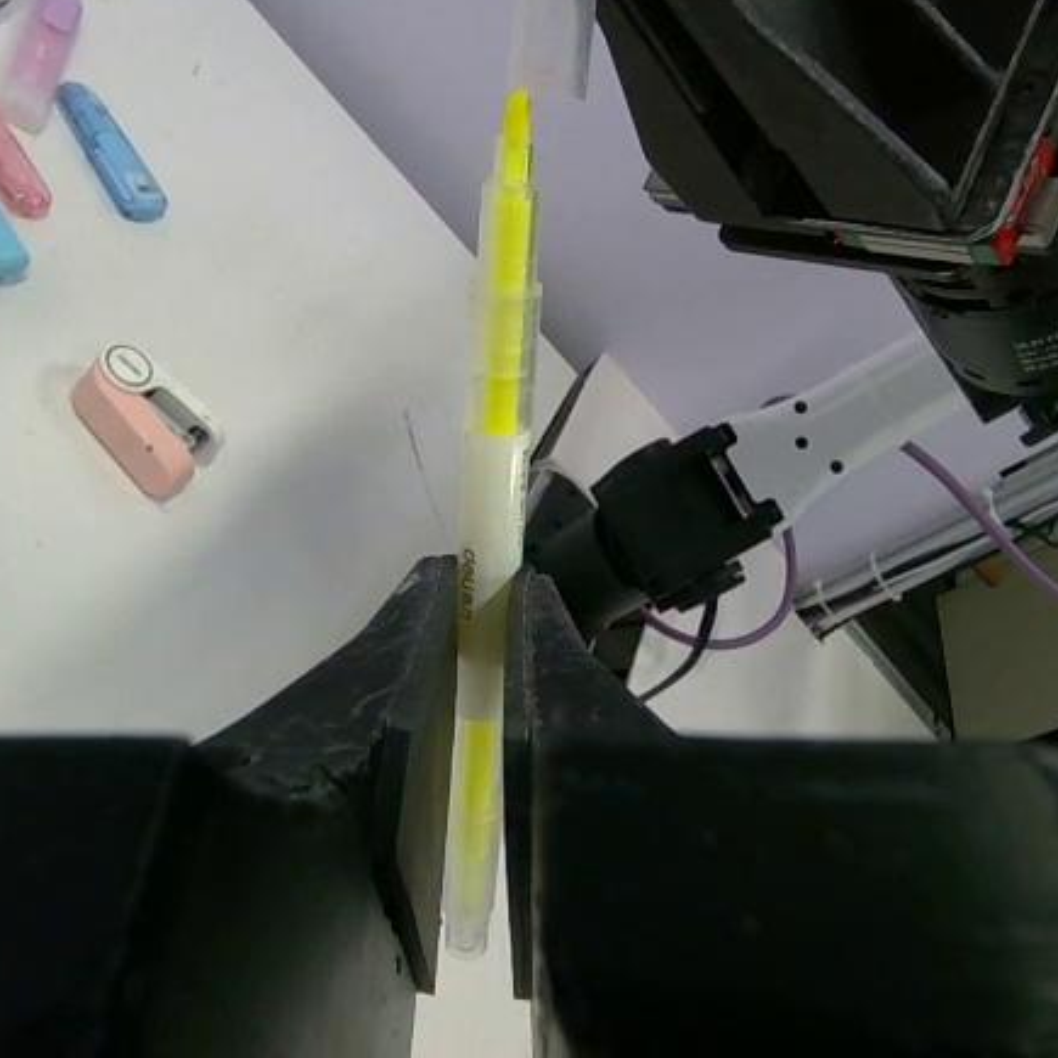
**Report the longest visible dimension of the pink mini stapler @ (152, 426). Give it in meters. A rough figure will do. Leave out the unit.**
0.06

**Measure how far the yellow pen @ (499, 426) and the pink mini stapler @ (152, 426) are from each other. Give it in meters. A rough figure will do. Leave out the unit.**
0.32

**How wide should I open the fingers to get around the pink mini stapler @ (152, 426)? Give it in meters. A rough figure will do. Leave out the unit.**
0.04

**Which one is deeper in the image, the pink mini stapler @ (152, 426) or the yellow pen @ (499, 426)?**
pink mini stapler

